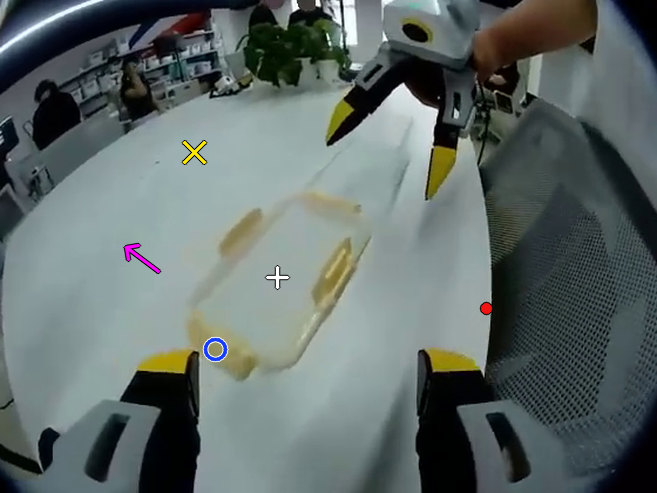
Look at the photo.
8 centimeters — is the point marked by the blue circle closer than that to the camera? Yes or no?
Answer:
No.
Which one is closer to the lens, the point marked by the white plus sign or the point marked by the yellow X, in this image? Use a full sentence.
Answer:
Out of the point marked by the white plus sign and the point marked by the yellow X, closest to the camera is the point marked by the white plus sign.
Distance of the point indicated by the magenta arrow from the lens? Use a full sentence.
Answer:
The point indicated by the magenta arrow has a depth from the camera of 24.6 centimeters.
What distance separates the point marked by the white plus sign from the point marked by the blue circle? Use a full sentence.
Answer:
The actual distance between the point marked by the white plus sign and the point marked by the blue circle is close to 8.3 centimeters.
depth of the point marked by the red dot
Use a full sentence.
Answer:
Looking through the camera, the point marked by the red dot is about 18.4 centimeters away.
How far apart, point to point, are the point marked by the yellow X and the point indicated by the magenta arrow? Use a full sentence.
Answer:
Measured in 3D, the distance from the point marked by the yellow X to the point indicated by the magenta arrow is 26.6 centimeters.
